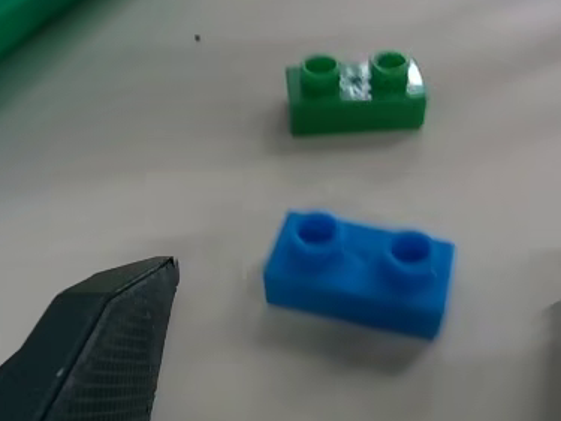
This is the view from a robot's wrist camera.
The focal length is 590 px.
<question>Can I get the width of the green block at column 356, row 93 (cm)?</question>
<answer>1.7 cm</answer>
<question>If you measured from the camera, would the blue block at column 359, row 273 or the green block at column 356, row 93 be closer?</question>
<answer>the blue block</answer>
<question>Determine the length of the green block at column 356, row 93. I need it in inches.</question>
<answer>1.3 in</answer>
